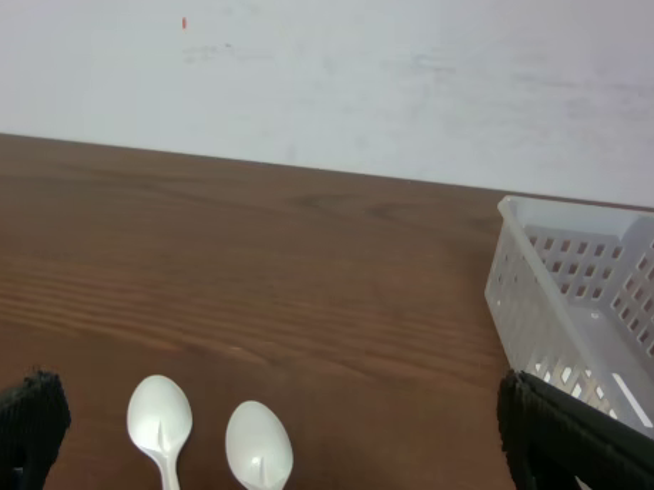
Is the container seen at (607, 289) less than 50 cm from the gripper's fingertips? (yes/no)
yes
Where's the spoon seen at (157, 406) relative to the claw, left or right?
left
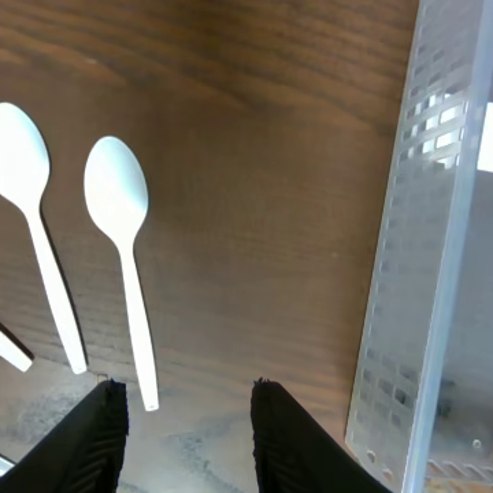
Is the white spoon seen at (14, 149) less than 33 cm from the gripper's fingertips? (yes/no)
yes
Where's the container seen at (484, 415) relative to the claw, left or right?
right
